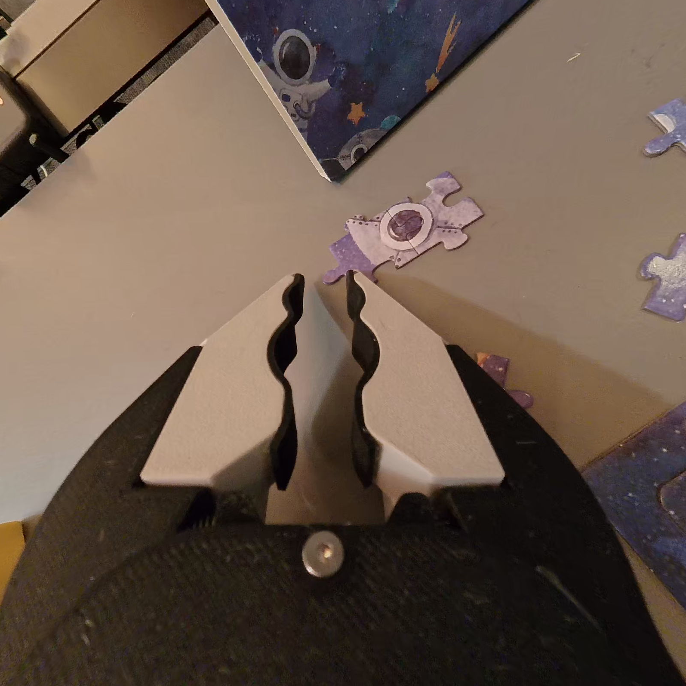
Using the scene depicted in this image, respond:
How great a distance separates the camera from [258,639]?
45 millimetres

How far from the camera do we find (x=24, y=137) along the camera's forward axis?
0.20m

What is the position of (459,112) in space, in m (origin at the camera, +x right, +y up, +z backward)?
(0.053, 0.106, -0.153)

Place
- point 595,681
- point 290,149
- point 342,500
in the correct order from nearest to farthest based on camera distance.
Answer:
point 595,681, point 342,500, point 290,149

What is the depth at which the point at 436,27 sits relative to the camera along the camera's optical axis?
137 mm

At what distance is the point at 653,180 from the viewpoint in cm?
13.1

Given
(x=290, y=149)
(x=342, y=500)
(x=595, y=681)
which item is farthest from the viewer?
(x=290, y=149)

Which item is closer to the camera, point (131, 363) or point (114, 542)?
point (114, 542)

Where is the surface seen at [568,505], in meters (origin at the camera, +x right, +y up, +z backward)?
(0.039, -0.028, -0.064)

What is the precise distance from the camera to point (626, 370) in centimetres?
12.5

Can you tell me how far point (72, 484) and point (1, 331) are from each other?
0.21 m

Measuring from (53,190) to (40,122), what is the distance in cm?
4.5

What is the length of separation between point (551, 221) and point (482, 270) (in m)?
0.03

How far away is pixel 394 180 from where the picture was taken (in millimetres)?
156

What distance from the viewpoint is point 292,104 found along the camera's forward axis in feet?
0.42

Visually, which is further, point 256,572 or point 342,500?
point 342,500

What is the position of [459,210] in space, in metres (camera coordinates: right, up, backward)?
(0.050, 0.058, -0.147)

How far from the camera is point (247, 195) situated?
0.573 ft

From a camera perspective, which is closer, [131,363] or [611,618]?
[611,618]

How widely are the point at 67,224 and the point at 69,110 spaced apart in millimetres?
94

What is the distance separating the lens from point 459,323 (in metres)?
0.14

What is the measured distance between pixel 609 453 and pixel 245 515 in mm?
123

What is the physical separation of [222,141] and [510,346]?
18.1 cm
